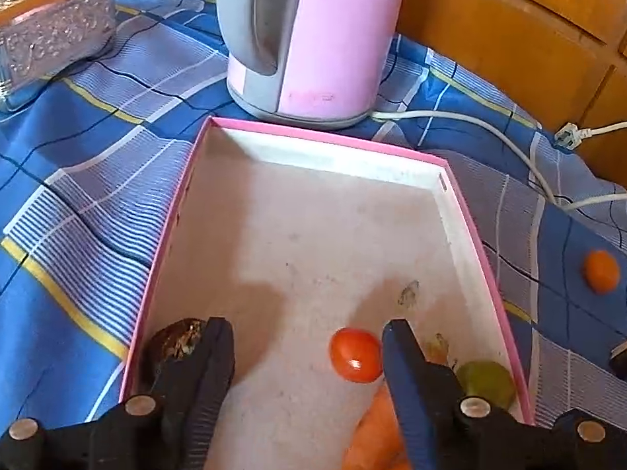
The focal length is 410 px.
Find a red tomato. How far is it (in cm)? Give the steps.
Location: (353, 353)
Opposite edges: (355, 328), (355, 383)
Apparent span = 383 - 328 = 55 px
Actual span ≈ 2.7 cm
Depth = focal length · actual span / apparent span = 410 · 2.7 / 55 = 20.1 cm
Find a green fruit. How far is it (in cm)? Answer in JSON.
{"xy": [487, 383], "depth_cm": 17.6}
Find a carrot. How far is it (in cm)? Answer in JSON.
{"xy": [366, 454], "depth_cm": 14.9}
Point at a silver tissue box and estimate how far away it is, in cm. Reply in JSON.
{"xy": [28, 35], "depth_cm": 27.1}
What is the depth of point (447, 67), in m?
0.445
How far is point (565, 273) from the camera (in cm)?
30.0
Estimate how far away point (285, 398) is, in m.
0.182
